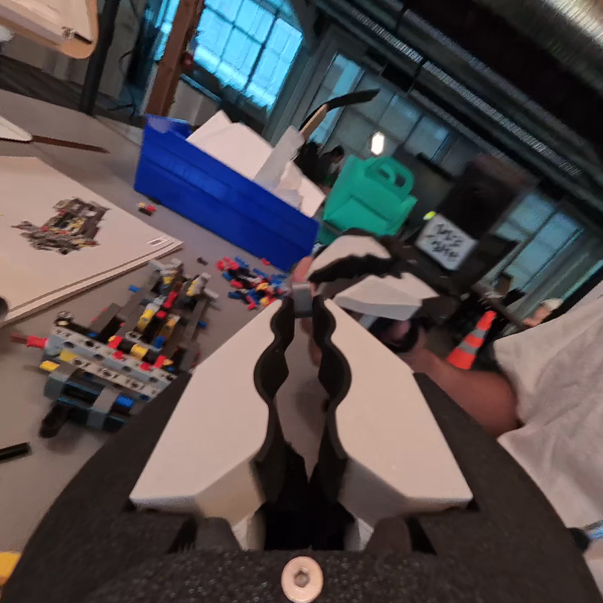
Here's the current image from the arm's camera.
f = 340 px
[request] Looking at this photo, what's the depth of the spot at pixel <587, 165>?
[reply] It's about 490.2 centimeters away.
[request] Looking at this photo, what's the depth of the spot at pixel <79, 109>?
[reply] It's about 77.4 centimeters away.
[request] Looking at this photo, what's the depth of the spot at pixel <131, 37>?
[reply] It's about 528.3 centimeters away.
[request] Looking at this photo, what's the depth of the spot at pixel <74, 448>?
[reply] It's about 16.8 centimeters away.
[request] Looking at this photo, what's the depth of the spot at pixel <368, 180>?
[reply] It's about 136.4 centimeters away.
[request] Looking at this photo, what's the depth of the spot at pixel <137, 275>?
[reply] It's about 34.2 centimeters away.
